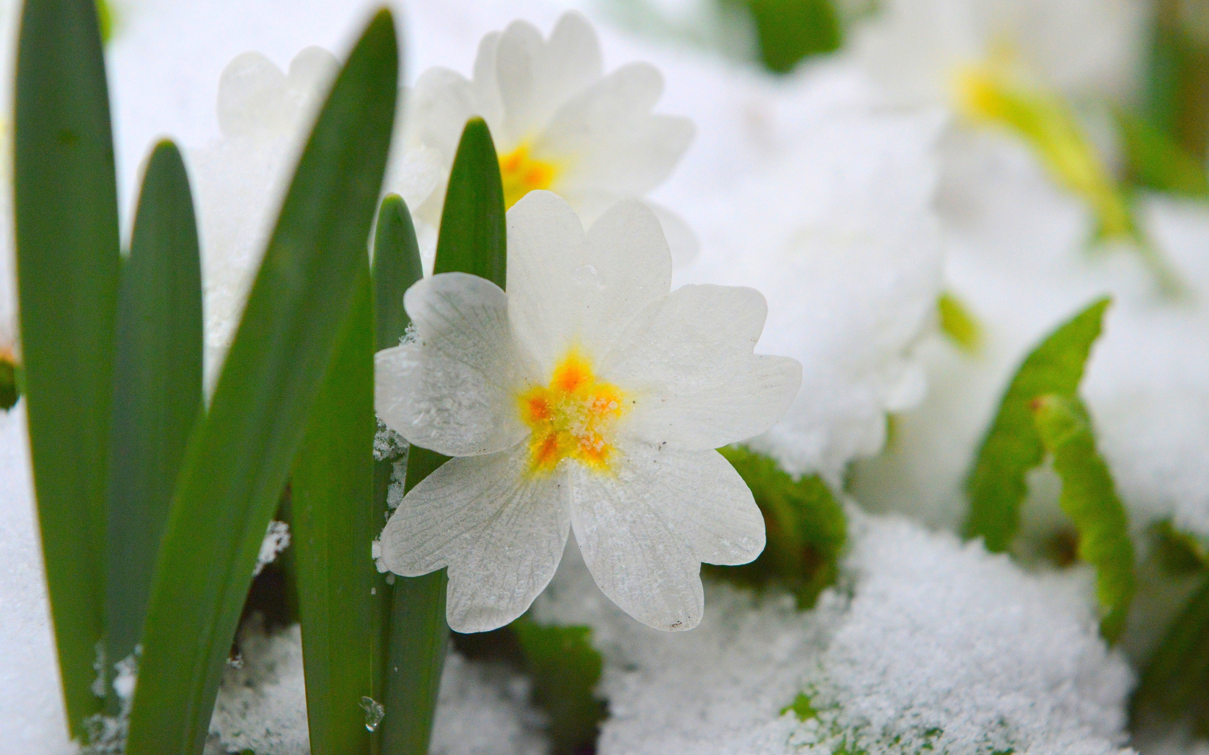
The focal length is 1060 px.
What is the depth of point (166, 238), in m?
0.078
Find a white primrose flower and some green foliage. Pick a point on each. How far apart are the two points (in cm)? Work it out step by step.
White primrose flower: pixel (578, 419), depth ≈ 8.0 cm
Green foliage: pixel (266, 404), depth ≈ 7.1 cm
Difference across the image ≈ 2.1 cm
Depth difference = 8.0 − 7.1 = 0.9 cm
Straight-line distance = √(difference across the image² + depth difference²) = √(2.1² + 0.9²) = 2.3 cm
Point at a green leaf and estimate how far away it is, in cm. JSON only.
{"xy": [426, 592], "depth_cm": 8.4}
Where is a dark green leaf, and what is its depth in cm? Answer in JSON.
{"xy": [149, 393], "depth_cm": 8.0}
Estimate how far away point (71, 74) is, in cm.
7.3
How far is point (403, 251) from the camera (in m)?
0.081
